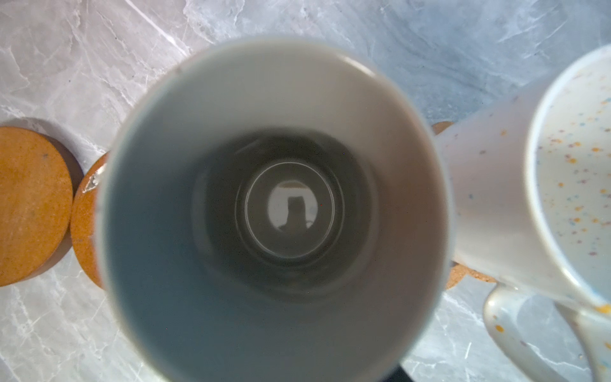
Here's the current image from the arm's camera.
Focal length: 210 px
[request] Within 0.04 meters, is the end effector aimed at the speckled off-white mug located at (495, 198)? Return a boolean.
[reply] false
[request] what is distance of the speckled off-white mug located at (495, 198) to the camera
Give it in meters.
[reply] approximately 0.079 meters
